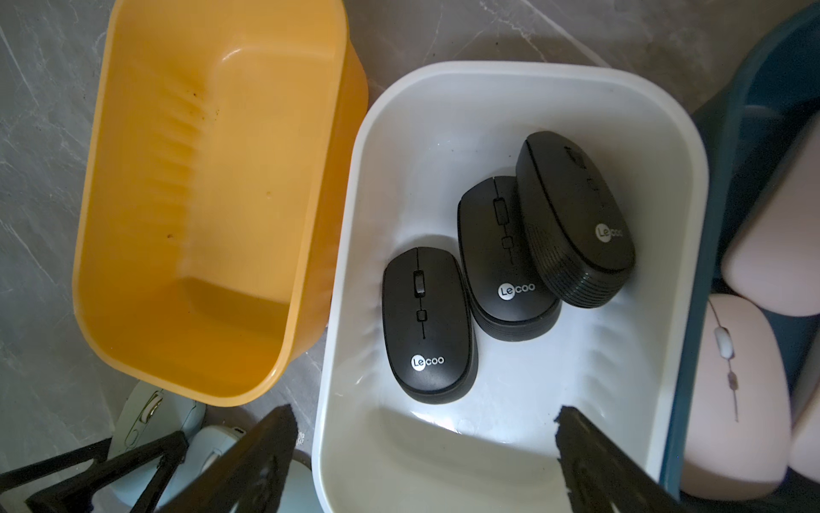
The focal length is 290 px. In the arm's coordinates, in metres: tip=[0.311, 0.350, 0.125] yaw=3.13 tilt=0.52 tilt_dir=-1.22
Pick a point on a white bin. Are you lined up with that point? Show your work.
White bin: pixel (402, 455)
Going straight down, the gripper lands at: (443, 349)
Error right in the picture ≈ -0.034 m
Error up in the picture ≈ -0.083 m
Picture right, in the arm's axes = (cos(yaw), sin(yaw)) = (cos(3.13), sin(3.13)) = (-1.000, 0.012)
Picture up, in the arm's axes = (-sin(yaw), cos(yaw)) = (-0.012, -1.000)
Move = error right × picture right + error up × picture up = -0.034 × (-1.000, 0.012) + (-0.083) × (-0.012, -1.000) = (0.035, 0.083) m
New position = tip + move = (0.311, 0.350) + (0.035, 0.083) = (0.346, 0.433) m
Length of the move = √(0.035² + 0.083²) = 0.090 m
Lined up (within 0.02 m)? 0.090 ≥ 0.02, so no
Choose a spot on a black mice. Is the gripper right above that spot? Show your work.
Black mice: pixel (425, 312)
Going straight down, the gripper lands at: (443, 349)
Error right in the picture ≈ -0.012 m
Error up in the picture ≈ 0.020 m
Picture right, in the arm's axes = (cos(yaw), sin(yaw)) = (cos(3.13), sin(3.13)) = (-1.000, 0.012)
Picture up, in the arm's axes = (-sin(yaw), cos(yaw)) = (-0.012, -1.000)
Move = error right × picture right + error up × picture up = -0.012 × (-1.000, 0.012) + 0.020 × (-0.012, -1.000) = (0.012, -0.020) m
New position = tip + move = (0.311, 0.350) + (0.012, -0.020) = (0.323, 0.330) m
Length of the move = √(0.012² + (-0.020)²) = 0.023 m
Lined up (within 0.02 m)? 0.023 ≥ 0.02, so no
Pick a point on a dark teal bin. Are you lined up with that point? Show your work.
Dark teal bin: pixel (747, 157)
Going straight down, the gripper lands at: (443, 349)
Error right in the picture ≈ 0.179 m
Error up in the picture ≈ 0.109 m
Picture right, in the arm's axes = (cos(yaw), sin(yaw)) = (cos(3.13), sin(3.13)) = (-1.000, 0.012)
Picture up, in the arm's axes = (-sin(yaw), cos(yaw)) = (-0.012, -1.000)
Move = error right × picture right + error up × picture up = 0.179 × (-1.000, 0.012) + 0.109 × (-0.012, -1.000) = (-0.180, -0.107) m
New position = tip + move = (0.311, 0.350) + (-0.180, -0.107) = (0.131, 0.243) m
Length of the move = √((-0.180)² + (-0.107)²) = 0.209 m
Lined up (within 0.02 m)? 0.209 ≥ 0.02, so no
